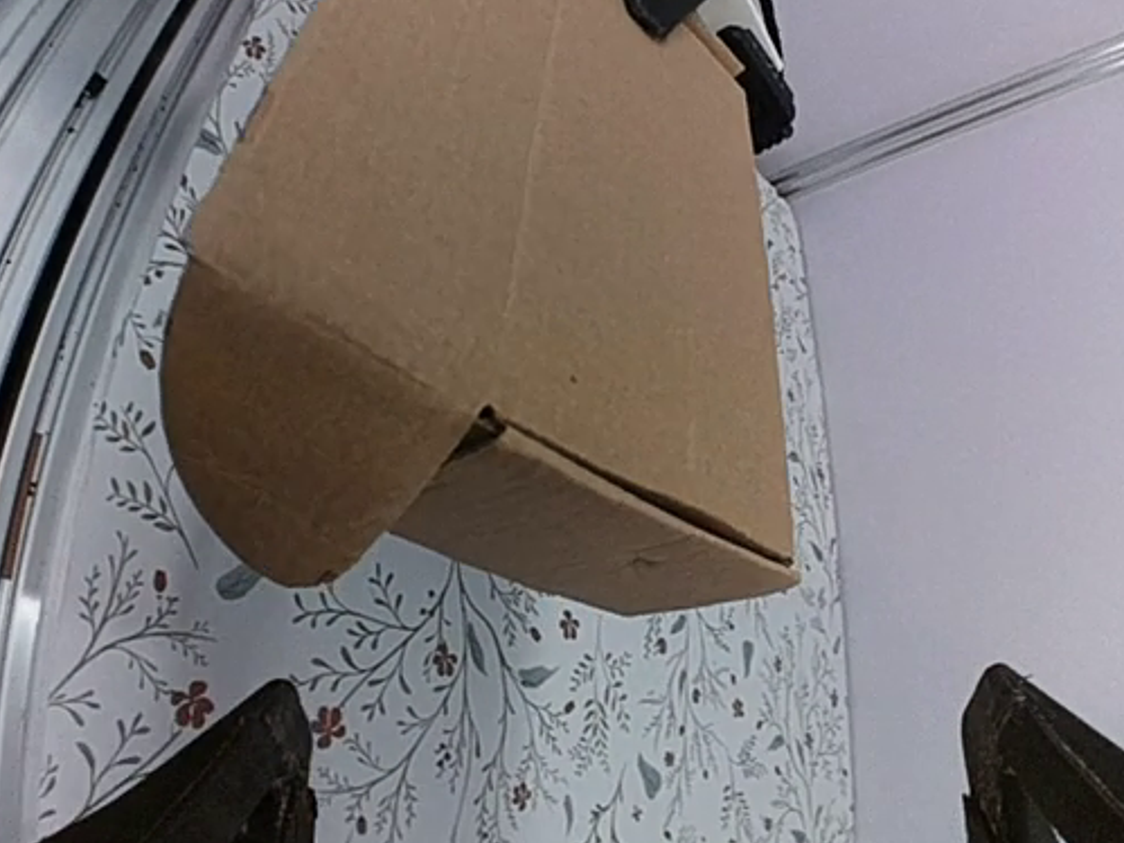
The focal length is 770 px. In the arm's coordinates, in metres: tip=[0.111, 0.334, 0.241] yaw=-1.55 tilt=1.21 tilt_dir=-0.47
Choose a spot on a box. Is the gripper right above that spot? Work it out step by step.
Box: at (514, 249)
Spot straight below the gripper: (131, 693)
Offset right in the image ≈ -0.016 m (as if seen from straight overhead; perspective puts the point's pixel right of the landing spot)
Offset up in the image ≈ 0.074 m
Image right, in the arm's axes = (cos(yaw), sin(yaw)) = (cos(-1.55), sin(-1.55)) = (0.021, -1.000)
Image up, in the arm's axes = (-sin(yaw), cos(yaw)) = (1.000, 0.021)
Move = offset right × image right + offset up × image up = -0.016 × (0.021, -1.000) + 0.074 × (1.000, 0.021) = (0.074, 0.018) m
Goal = tip + move = (0.111, 0.334) + (0.074, 0.018) = (0.185, 0.352) m
Length of the move = √(0.074² + 0.018²) = 0.076 m
Lined up (within 0.02 m)? 0.076 ≥ 0.02, so no
